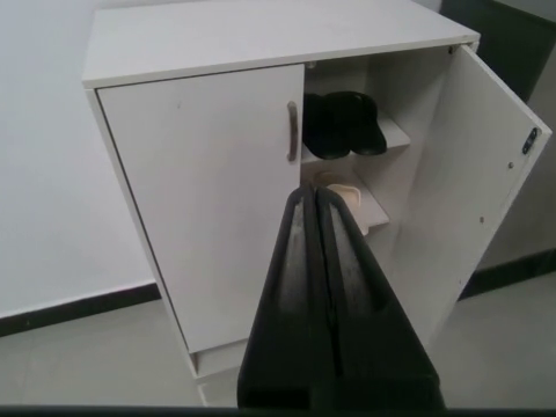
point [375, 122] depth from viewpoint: 708 millimetres.
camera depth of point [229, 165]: 522 millimetres.
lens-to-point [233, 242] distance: 629 millimetres.
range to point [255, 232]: 629 millimetres.
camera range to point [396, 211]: 783 millimetres.
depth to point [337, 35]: 489 millimetres.
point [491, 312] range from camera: 1079 millimetres.
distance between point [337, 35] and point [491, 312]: 953 millimetres.
